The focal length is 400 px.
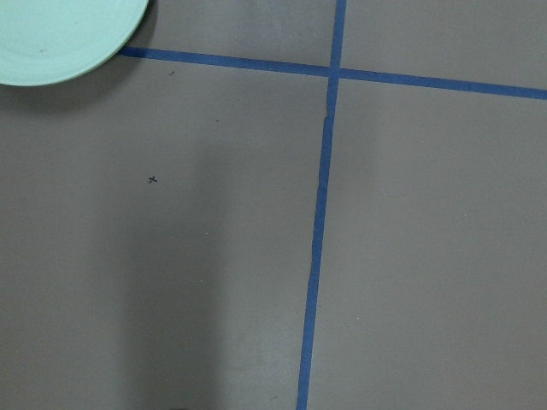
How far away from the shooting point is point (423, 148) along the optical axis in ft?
1.298

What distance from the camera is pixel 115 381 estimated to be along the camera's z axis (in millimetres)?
377

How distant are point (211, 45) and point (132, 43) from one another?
7.8cm

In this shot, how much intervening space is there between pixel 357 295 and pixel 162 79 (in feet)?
0.941

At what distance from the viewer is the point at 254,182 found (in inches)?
15.33

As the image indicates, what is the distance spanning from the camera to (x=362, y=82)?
0.397m

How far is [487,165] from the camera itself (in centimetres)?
39.6

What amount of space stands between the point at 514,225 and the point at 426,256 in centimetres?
9.4

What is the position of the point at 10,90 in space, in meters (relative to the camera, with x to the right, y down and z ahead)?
(-0.259, -0.111, 0.386)

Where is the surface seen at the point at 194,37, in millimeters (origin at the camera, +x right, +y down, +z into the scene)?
(-80, -166, 394)

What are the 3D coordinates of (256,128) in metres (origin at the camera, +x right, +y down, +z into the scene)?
(-0.018, -0.075, 0.392)

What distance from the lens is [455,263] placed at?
39.2 cm

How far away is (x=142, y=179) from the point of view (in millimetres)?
386

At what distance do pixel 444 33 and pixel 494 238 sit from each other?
21.2cm

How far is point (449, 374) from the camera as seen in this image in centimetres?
38.7

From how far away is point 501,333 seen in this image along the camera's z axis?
39.0 cm

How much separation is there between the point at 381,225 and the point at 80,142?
1.005 ft

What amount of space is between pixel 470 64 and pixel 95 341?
460mm
